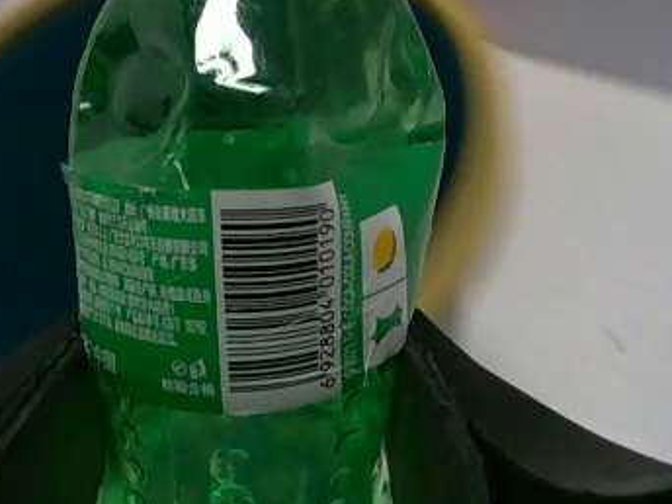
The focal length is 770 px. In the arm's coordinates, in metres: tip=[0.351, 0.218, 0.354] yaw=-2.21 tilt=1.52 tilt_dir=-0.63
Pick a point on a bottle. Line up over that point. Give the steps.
Bottle: pixel (258, 112)
Spot straight below the gripper: (251, 311)
Offset right in the picture: about 0.017 m
Offset up in the picture: about -0.009 m (as if seen from straight overhead; perspective puts the point's pixel above the landing spot)
Picture right, in the arm's axes = (cos(yaw), sin(yaw)) = (cos(-2.21), sin(-2.21)) = (-0.597, -0.803)
Picture up, in the arm's axes = (-sin(yaw), cos(yaw)) = (0.803, -0.597)
Move = offset right * picture right + offset up * picture up = 0.017 * (-0.597, -0.803) + (-0.009) * (0.803, -0.597) = (-0.017, -0.008) m
Goal = tip + move = (0.351, 0.218) + (-0.017, -0.008) = (0.334, 0.210) m
Distance to move = sqrt((-0.017)^2 + (-0.008)^2) = 0.019 m
Lined up before moving (within 0.02 m)? 0.019 < 0.02, so yes
